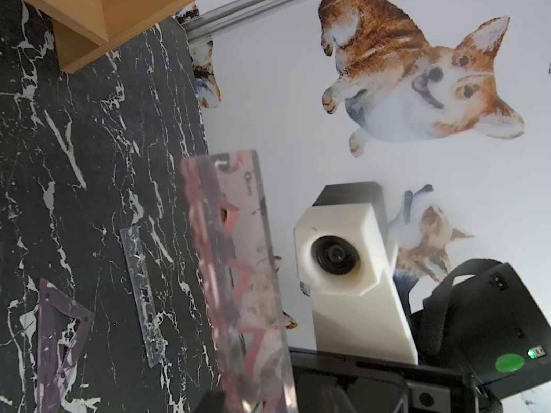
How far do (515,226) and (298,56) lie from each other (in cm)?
49.2

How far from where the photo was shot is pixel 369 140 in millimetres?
664

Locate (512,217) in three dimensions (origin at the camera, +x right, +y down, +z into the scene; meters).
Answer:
(0.402, 0.017, 0.589)

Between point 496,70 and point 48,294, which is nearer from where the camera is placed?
point 48,294

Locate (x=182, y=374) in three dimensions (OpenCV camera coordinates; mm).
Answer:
(-125, 212, 466)

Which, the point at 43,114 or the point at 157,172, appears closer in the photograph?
the point at 43,114

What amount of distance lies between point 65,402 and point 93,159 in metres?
0.231

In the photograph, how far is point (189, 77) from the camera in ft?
2.228

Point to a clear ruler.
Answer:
[241, 317]

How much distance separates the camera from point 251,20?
2.408ft

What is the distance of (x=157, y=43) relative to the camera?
1.938 feet

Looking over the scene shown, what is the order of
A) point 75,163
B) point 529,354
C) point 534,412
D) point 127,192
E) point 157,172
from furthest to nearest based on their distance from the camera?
point 534,412, point 157,172, point 127,192, point 75,163, point 529,354

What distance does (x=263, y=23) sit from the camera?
726 millimetres

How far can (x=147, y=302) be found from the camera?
0.428m

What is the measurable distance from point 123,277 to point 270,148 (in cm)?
40.6

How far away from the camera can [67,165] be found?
0.358 metres

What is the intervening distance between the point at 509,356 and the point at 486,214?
18.28 inches

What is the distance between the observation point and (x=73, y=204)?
355mm
